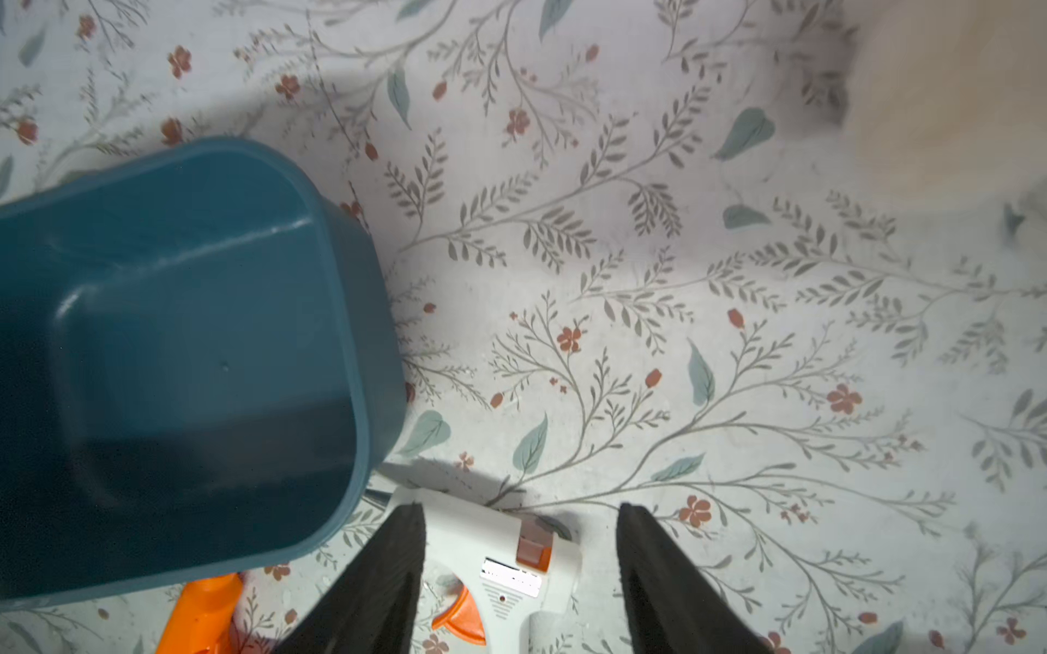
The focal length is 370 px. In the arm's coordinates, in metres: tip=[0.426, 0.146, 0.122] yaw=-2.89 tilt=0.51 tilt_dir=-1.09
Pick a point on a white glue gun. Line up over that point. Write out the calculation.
White glue gun: pixel (514, 564)
Spot straight below the gripper: (545, 425)
Error right in the picture ≈ -0.014 m
Error up in the picture ≈ -0.060 m
Picture right, in the arm's axes = (cos(yaw), sin(yaw)) = (cos(-2.89), sin(-2.89)) = (-0.969, -0.249)
Picture up, in the arm's axes = (-sin(yaw), cos(yaw)) = (0.249, -0.969)
Move = error right × picture right + error up × picture up = -0.014 × (-0.969, -0.249) + (-0.060) × (0.249, -0.969) = (-0.001, 0.062) m
Target = tip + move = (0.426, 0.146) + (-0.001, 0.062) = (0.425, 0.208) m
Length of the move = √((-0.001)² + 0.062²) = 0.062 m
Lined up already (within 0.02 m)? 0.062 ≥ 0.02, so no
